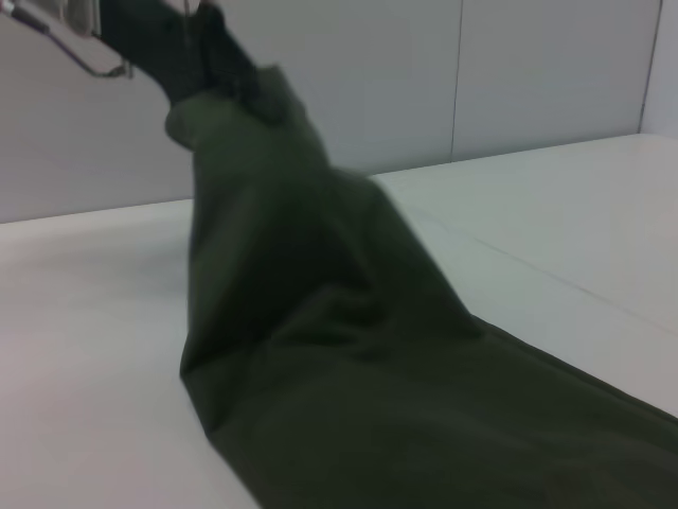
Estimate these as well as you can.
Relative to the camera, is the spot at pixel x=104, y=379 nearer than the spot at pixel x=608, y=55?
yes
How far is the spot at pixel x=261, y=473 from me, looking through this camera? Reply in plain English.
0.338 m, roughly.
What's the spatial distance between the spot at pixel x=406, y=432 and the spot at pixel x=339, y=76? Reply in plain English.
The distance is about 0.605 m.
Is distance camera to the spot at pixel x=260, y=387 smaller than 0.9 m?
yes
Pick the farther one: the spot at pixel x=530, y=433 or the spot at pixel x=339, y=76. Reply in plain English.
The spot at pixel x=339, y=76 is farther.
